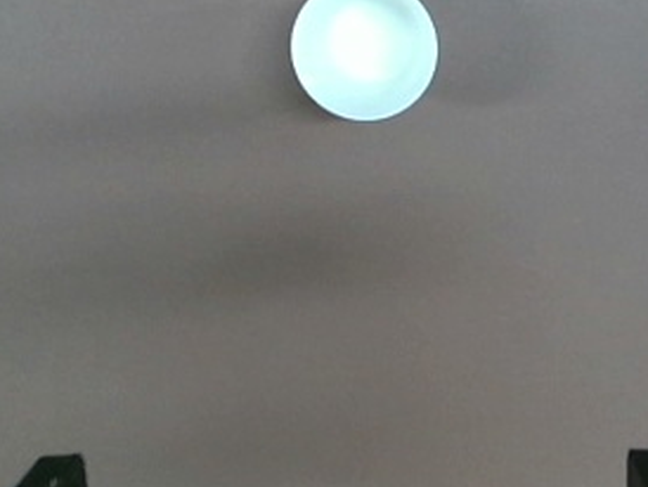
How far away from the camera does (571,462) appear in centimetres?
61.0

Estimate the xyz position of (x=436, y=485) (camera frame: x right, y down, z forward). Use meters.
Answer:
(0.076, 0.160, 0.628)

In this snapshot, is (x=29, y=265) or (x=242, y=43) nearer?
(x=242, y=43)

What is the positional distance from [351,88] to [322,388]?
22.0 centimetres

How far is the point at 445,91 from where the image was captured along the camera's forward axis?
0.55 m

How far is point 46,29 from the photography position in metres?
0.58

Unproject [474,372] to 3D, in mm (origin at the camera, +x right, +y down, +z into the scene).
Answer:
(99, 83, 602)

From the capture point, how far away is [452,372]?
60.4 cm

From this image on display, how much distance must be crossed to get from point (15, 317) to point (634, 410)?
0.41m

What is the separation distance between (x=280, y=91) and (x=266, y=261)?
111 millimetres

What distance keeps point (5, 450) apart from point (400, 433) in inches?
10.61

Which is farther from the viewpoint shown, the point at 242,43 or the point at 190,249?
the point at 190,249

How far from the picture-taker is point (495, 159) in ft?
1.84

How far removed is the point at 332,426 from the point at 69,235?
0.696 ft

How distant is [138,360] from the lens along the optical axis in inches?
24.88

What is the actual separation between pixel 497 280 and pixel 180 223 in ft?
0.68

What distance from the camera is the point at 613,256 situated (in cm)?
56.8

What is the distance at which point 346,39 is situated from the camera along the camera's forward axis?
484 millimetres

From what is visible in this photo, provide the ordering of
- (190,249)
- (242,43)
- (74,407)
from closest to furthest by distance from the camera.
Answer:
(242,43) → (190,249) → (74,407)

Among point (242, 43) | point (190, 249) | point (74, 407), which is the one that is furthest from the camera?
point (74, 407)

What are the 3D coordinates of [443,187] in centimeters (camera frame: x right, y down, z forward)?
(7.5, -3.5, 57.1)

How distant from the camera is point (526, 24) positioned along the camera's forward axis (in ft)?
1.76
